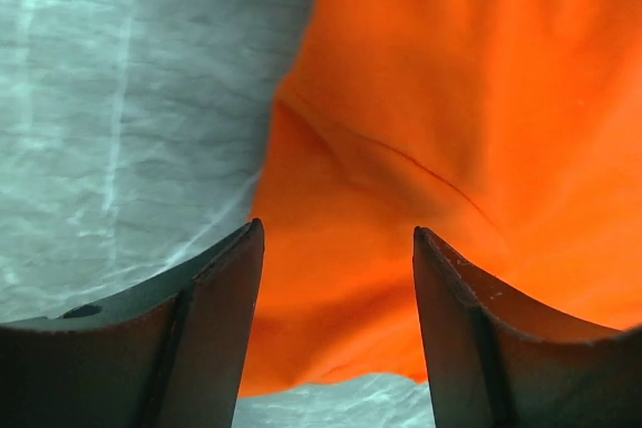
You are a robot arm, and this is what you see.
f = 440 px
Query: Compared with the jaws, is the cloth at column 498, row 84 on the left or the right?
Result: right
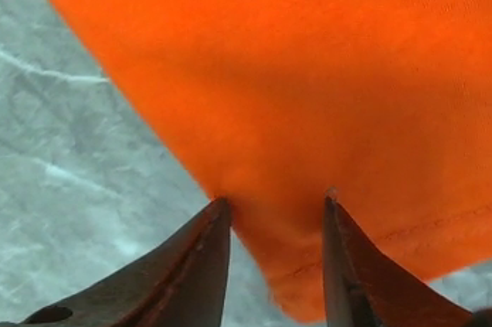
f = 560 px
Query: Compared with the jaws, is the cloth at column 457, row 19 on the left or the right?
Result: right
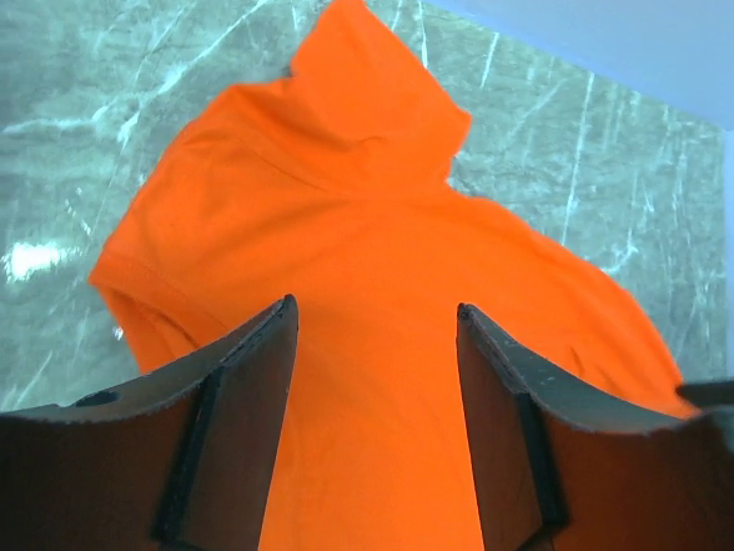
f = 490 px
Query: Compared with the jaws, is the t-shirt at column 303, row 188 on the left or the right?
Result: left
